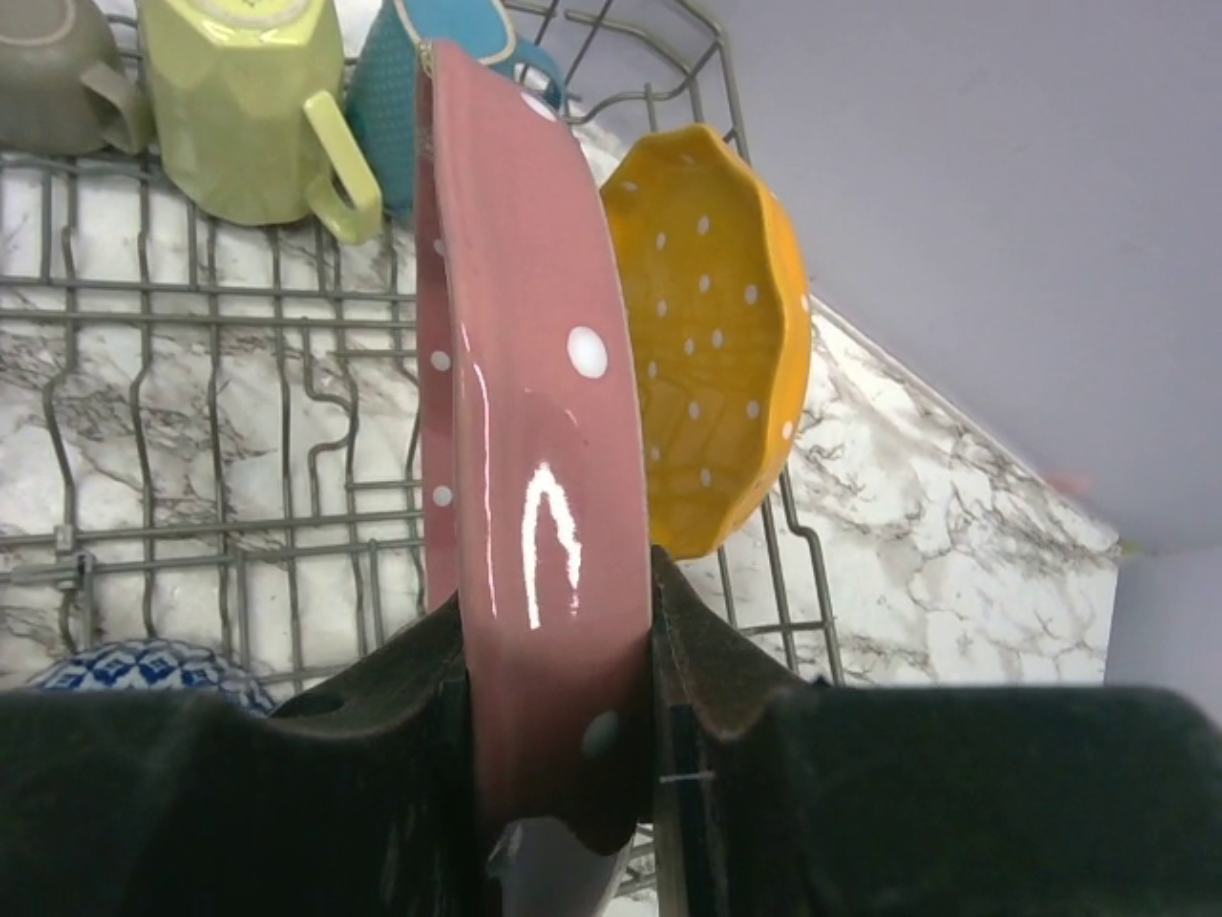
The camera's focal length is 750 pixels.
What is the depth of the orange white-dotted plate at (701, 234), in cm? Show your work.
True size: about 16.3 cm
Edges: (688, 127), (745, 521)
Size in pixels = sqrt((745 - 688)^2 + (521 - 127)^2) = 398 px
Distance = focal length * true size / size in pixels = 750 * 16.3 / 398 = 30.7 cm
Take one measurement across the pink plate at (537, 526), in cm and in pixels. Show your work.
True size: about 9.7 cm
Edges: (517, 87), (548, 814)
Size in pixels = sqrt((548 - 517)^2 + (814 - 87)^2) = 728 px
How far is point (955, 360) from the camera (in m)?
0.548
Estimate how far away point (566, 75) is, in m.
0.468
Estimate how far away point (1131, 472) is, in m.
0.569
